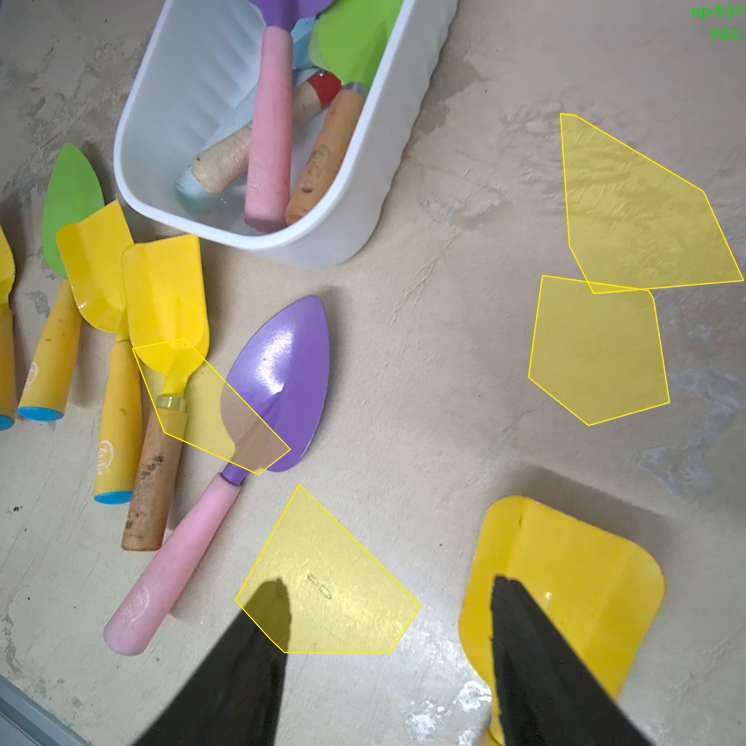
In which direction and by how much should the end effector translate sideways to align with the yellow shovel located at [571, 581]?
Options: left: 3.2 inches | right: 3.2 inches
right: 3.2 inches

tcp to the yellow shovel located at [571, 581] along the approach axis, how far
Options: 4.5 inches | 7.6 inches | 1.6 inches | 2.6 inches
2.6 inches

